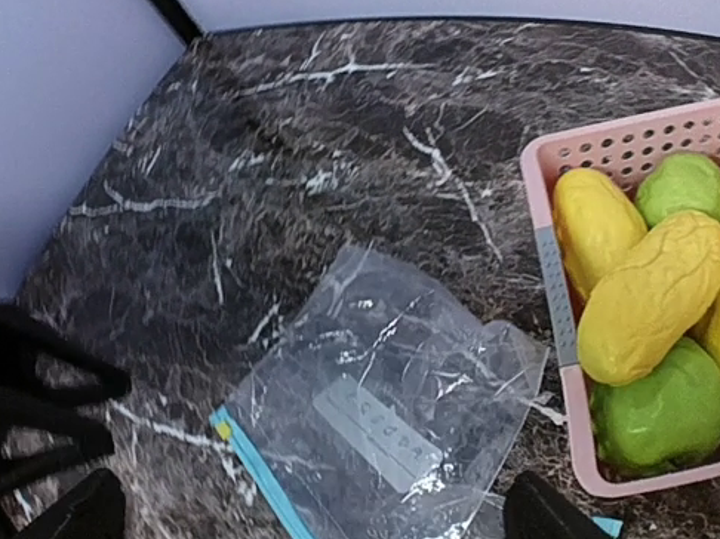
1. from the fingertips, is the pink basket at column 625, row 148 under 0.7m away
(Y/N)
Y.
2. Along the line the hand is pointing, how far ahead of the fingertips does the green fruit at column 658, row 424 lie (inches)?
2.8
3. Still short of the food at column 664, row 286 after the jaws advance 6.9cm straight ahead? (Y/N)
Y.
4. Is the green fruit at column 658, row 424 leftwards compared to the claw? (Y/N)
N.
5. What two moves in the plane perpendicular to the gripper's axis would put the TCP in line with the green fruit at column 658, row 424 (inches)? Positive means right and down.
[6.2, 2.6]
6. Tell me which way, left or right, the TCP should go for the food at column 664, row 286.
right
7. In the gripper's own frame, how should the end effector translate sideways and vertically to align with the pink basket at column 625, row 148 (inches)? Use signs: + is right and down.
[7.8, -0.9]
